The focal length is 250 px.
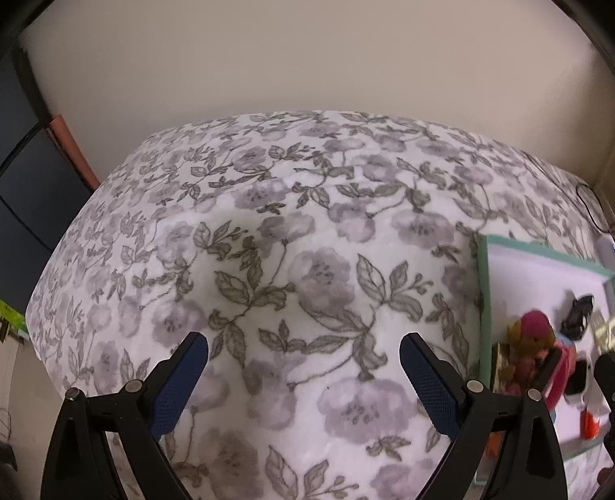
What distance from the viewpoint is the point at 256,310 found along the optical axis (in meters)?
0.227

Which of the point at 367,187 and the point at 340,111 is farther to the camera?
the point at 340,111

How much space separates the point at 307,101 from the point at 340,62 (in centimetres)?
11.9

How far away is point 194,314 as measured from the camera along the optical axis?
0.232 meters

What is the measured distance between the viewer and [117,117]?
0.646 meters

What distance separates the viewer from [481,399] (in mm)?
53

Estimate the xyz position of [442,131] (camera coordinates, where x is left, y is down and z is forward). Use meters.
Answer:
(-0.253, -0.228, 0.374)

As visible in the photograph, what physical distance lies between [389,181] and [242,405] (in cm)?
30.2

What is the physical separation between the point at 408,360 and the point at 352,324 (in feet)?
0.360

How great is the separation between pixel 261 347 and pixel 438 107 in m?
0.507

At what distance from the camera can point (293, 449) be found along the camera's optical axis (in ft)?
0.485

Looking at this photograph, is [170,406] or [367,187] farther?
[367,187]

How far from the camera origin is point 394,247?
9.67 inches

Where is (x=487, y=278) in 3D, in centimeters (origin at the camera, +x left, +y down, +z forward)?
(-16.4, 2.2, 17.9)

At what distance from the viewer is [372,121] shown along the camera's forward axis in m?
0.410

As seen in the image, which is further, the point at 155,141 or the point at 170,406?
the point at 155,141

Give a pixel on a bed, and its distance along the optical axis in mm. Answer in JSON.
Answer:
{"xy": [303, 240], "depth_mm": 267}

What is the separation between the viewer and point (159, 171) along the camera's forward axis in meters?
0.441
